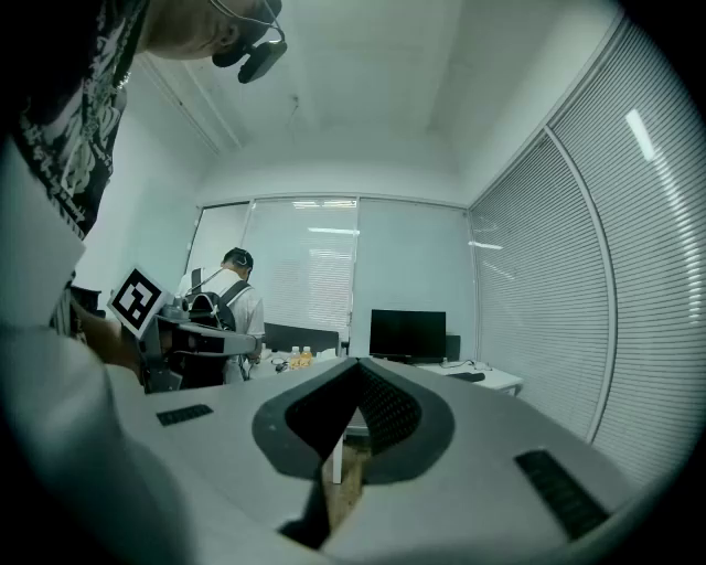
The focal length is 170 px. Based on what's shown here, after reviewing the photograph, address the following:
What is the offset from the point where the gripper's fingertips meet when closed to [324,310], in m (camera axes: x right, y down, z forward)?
(-0.290, 0.283, 1.467)

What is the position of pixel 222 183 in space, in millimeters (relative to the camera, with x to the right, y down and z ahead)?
(-2153, -1490, 2057)

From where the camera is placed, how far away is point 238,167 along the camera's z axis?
6.956 feet

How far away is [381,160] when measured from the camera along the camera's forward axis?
2.01 m

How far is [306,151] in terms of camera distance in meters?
2.11

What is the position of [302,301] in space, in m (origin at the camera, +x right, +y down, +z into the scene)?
(-0.526, 0.259, 1.606)

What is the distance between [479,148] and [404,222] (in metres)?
1.32

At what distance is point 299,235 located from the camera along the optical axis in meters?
1.78

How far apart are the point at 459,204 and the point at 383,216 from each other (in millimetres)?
1006

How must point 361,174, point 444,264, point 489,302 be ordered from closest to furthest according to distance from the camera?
point 489,302, point 444,264, point 361,174

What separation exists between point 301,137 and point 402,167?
1741mm

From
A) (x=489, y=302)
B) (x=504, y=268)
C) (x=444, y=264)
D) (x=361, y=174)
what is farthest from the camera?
(x=361, y=174)

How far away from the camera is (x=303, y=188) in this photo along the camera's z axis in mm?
1934

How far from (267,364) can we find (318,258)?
1092mm

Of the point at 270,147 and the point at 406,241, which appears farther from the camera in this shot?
the point at 270,147

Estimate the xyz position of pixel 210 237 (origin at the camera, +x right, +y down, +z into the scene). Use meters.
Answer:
(-2.057, -0.539, 1.883)

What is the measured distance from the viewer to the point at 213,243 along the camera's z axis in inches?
73.07

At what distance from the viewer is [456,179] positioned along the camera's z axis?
1919 mm

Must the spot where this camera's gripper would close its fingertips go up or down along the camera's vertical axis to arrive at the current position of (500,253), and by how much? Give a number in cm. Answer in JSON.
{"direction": "up", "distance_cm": 26.1}

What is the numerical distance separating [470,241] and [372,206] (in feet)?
3.98

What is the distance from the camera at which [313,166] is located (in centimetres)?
202.3

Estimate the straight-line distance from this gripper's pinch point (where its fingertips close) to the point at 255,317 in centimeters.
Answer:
85.8

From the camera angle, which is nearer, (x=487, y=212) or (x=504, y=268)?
(x=504, y=268)

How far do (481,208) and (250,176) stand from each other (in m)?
3.11

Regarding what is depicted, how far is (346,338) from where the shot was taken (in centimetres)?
149.9

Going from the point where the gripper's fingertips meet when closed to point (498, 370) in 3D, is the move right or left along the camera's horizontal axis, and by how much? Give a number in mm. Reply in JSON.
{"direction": "right", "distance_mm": 1201}
